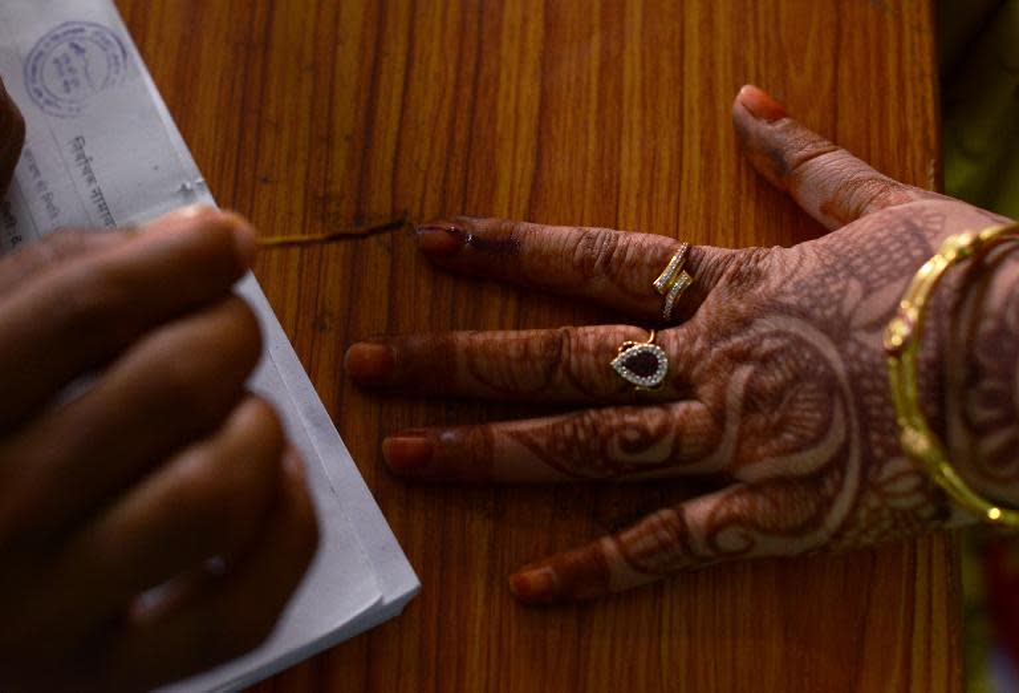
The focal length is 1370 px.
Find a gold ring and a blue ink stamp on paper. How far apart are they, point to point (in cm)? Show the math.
Gold ring: pixel (673, 280), depth ~ 33.3 cm
Blue ink stamp on paper: pixel (74, 67), depth ~ 35.0 cm
Offset in the image plane ~ 16.1 cm
Depth offset = 35.0 - 33.3 = 1.7 cm
Straight-line distance = sqrt(offset in the image plane**2 + depth offset**2) = sqrt(16.1**2 + 1.7**2) = 16.2 cm
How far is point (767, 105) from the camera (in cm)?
34.5
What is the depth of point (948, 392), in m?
0.313
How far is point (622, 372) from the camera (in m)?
0.327
